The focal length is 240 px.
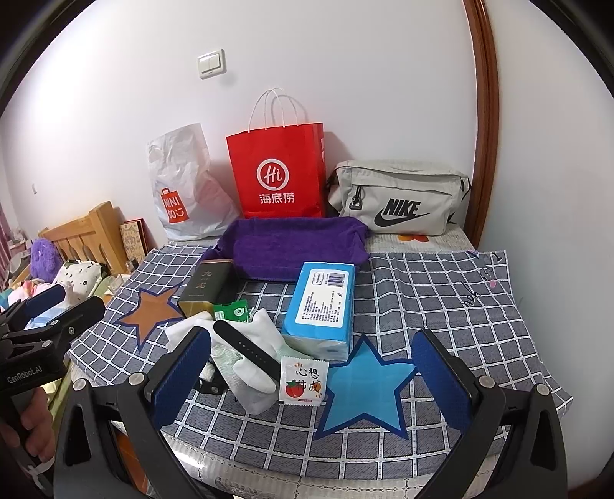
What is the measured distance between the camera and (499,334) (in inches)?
11.62

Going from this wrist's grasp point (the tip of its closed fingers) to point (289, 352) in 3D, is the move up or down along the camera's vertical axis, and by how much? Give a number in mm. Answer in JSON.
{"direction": "down", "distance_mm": 81}

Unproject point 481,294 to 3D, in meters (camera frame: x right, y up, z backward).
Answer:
(0.336, -0.066, -0.380)

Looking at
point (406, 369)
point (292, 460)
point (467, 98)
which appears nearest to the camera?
point (292, 460)

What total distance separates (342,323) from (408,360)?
110 mm

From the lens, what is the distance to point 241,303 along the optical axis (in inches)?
14.05

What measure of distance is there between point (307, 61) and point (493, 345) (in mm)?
770

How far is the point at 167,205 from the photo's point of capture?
0.559 m

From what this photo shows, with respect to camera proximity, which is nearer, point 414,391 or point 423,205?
point 414,391

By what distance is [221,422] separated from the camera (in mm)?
242

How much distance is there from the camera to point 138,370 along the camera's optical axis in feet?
0.967

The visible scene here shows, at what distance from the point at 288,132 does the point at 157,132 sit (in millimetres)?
520

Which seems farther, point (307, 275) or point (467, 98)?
point (467, 98)

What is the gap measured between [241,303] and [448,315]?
344mm

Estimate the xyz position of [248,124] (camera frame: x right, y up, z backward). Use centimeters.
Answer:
(-18.9, 40.4, -59.5)

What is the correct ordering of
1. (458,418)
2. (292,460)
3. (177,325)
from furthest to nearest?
(177,325) → (292,460) → (458,418)

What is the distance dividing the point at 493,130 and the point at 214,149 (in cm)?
85.7

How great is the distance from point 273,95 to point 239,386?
0.684m

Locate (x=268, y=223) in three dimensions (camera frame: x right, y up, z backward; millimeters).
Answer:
(-118, 102, -621)

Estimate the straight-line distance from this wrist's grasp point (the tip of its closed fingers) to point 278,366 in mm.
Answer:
172

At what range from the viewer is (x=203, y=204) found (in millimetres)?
560

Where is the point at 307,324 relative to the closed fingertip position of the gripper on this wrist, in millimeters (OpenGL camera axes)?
(-7, -47, -178)

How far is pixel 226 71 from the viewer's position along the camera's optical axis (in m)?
0.496

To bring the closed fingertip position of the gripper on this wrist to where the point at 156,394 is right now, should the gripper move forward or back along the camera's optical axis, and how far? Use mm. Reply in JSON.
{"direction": "back", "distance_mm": 73}

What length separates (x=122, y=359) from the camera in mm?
306

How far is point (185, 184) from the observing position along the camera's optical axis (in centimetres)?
51.4

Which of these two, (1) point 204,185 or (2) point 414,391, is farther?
(1) point 204,185
